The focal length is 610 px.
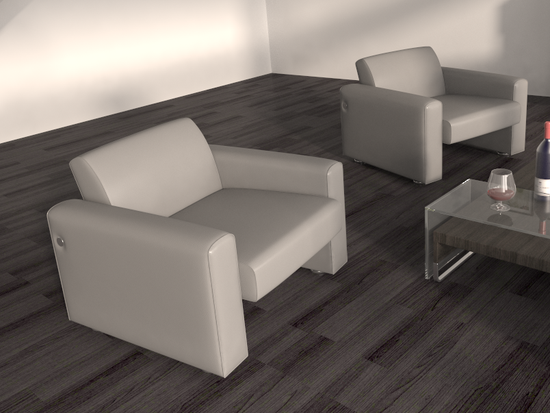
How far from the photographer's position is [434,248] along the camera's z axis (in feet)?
8.49

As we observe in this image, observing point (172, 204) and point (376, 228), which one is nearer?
point (172, 204)

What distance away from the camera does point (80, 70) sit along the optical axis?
596cm

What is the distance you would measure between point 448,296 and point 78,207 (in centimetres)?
154

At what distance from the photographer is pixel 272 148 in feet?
15.5

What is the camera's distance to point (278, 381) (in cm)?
215

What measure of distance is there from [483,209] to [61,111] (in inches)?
182

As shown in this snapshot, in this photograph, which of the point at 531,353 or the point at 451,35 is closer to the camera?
the point at 531,353

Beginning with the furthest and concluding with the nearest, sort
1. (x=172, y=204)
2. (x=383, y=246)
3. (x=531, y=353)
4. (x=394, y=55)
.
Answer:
(x=394, y=55) > (x=383, y=246) > (x=172, y=204) > (x=531, y=353)

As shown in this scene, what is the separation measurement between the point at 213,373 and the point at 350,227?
1.30 metres

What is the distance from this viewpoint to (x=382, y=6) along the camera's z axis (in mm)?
6415

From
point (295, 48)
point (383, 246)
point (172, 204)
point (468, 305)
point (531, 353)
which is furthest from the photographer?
point (295, 48)

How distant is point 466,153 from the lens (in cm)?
423

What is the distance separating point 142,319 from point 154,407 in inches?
12.7

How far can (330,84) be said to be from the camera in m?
6.87

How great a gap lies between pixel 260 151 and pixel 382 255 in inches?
30.5

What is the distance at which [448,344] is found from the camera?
225cm

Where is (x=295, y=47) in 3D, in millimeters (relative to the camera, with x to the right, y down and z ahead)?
(261, -1986, 7466)

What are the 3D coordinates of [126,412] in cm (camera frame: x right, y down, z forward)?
(-49, 68, 207)

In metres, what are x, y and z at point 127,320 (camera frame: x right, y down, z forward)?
(-0.55, 0.42, 2.32)

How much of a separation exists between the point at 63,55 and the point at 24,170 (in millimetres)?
1593

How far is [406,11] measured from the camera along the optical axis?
6.24 m
